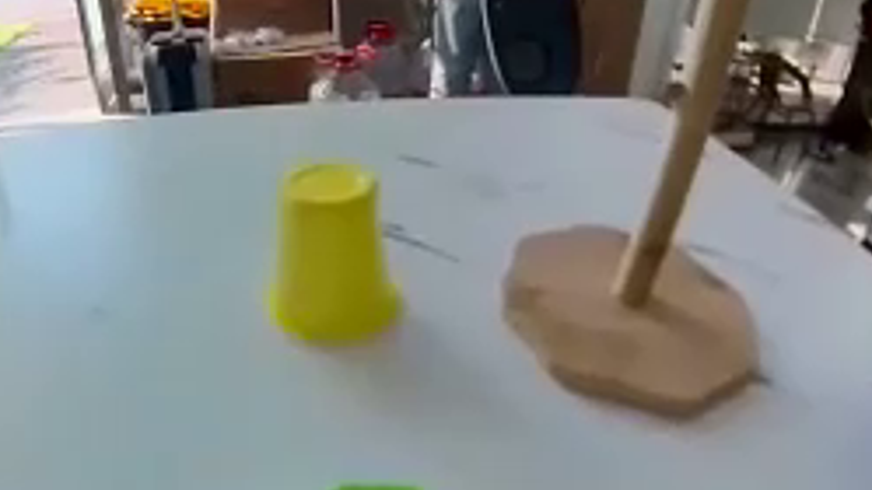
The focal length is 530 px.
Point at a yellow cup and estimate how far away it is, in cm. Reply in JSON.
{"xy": [334, 285], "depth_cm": 26.8}
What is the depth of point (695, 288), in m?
0.315
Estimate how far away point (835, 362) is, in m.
0.280
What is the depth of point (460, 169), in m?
0.455
